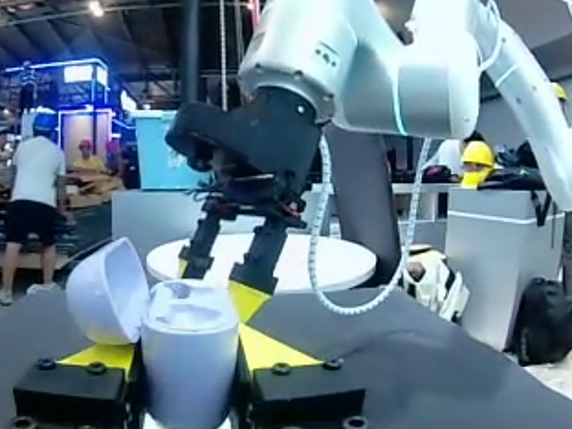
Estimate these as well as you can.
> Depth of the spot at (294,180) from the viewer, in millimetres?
Somewhere near 294 mm.
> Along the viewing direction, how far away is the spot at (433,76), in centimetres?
Around 33.3 cm.
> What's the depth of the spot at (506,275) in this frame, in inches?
Around 70.5 in.
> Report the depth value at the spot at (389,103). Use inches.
It's about 14.1 in away.
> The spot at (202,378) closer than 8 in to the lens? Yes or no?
Yes
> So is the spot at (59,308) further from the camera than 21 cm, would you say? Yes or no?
Yes
